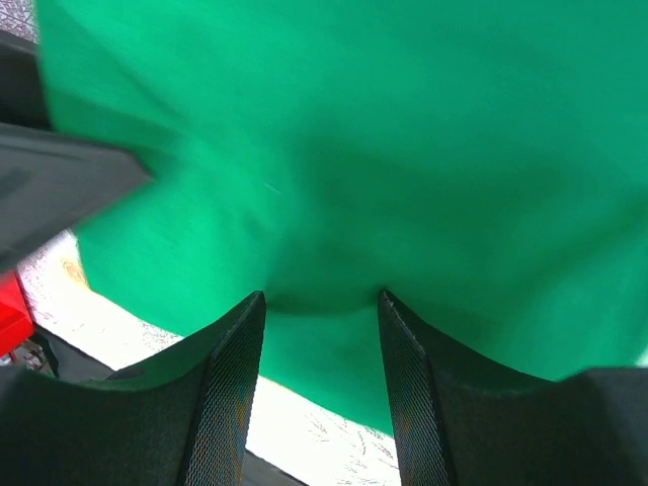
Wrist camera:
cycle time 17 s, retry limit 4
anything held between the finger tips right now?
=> no, nothing gripped between them
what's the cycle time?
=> 17 s
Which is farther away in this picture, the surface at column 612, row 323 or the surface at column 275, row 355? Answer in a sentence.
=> The surface at column 275, row 355 sits farther back.
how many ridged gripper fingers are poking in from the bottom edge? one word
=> Two
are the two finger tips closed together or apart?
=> apart, with a gap between
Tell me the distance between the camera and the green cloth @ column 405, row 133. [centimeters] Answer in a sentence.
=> I'd estimate 11.4 cm.
